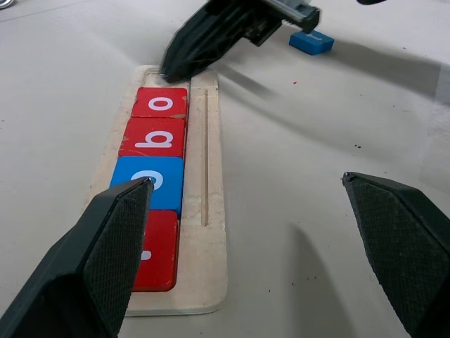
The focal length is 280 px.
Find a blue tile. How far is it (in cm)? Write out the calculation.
Position in the image: (311, 41)
Opposite edges: (292, 34), (330, 49)
Span in the image = sqrt((330 - 292)^2 + (49 - 34)^2) = 41 px
True span: about 3.9 cm
Depth = focal length * true span / span in the image = 280 * 3.9 / 41 = 26.6 cm
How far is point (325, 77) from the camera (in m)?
0.226
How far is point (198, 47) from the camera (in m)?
0.189
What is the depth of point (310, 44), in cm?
24.8
